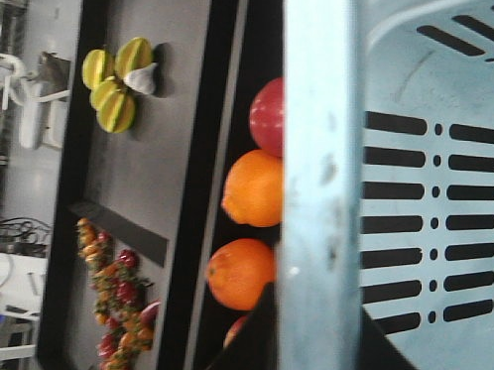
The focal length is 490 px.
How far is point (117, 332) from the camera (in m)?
1.00
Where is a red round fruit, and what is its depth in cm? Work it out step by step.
Position in the image: (268, 105)
Edge pixels: (266, 84), (266, 151)
Size in the image = 151 - 84 = 67 px
Physical size ≈ 7.5 cm
Depth = focal length * physical size / size in the image = 490 * 7.5 / 67 = 54.9 cm
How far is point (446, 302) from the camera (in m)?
0.28
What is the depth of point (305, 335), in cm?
7.9
